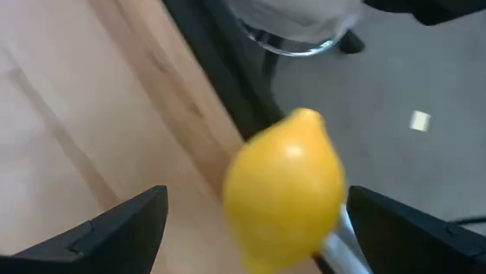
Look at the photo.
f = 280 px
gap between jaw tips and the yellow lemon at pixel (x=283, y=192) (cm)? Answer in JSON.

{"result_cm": 2.0}

